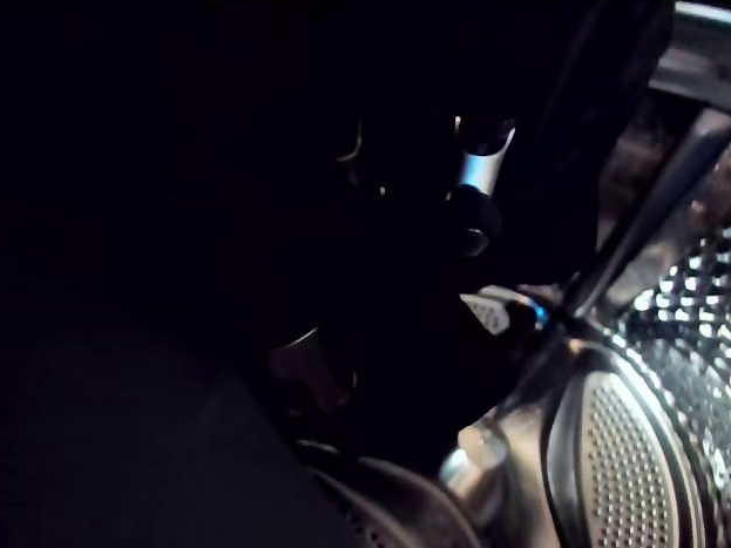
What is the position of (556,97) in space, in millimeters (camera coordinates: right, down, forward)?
(44, -40, 83)

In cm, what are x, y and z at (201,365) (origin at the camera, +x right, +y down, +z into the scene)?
(-3.0, 1.7, 6.3)

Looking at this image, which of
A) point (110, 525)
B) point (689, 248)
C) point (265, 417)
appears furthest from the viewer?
point (689, 248)

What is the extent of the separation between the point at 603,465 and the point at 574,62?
450mm

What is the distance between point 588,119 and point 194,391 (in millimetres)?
105

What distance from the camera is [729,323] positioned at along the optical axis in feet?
0.977

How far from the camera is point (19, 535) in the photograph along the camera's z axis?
0.244 ft

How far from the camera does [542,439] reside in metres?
0.414

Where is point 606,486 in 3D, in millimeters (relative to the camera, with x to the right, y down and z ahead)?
(259, 228, 374)

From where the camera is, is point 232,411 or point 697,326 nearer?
point 232,411

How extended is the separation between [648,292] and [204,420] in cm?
40.9

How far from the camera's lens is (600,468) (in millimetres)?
382

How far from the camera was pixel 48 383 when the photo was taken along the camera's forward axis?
51mm

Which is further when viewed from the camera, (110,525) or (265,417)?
(265,417)

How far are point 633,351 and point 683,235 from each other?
0.546ft

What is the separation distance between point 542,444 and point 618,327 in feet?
0.521

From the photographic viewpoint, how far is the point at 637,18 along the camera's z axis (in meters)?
0.073

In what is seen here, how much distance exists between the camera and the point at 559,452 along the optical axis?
0.406 m

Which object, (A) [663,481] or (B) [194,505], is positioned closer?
(B) [194,505]

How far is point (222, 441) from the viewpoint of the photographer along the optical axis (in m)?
0.054

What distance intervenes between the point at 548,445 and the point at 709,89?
37.2 centimetres

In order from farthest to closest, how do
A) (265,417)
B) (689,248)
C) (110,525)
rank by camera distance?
(689,248) > (265,417) > (110,525)

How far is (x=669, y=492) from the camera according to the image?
0.330 metres
